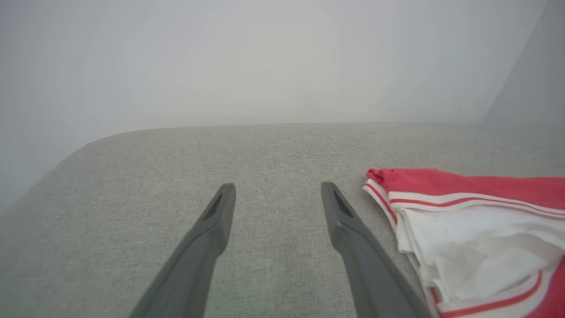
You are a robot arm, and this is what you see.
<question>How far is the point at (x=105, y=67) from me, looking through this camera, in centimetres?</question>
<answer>49.5cm</answer>
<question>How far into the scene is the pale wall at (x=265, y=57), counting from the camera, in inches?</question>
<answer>19.9in</answer>
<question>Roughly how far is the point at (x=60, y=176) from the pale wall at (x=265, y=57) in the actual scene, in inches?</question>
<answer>16.8in</answer>
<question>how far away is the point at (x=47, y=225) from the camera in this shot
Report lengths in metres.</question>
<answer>0.208m</answer>
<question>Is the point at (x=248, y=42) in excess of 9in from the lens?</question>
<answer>yes</answer>
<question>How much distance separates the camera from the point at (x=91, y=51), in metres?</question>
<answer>0.474m</answer>
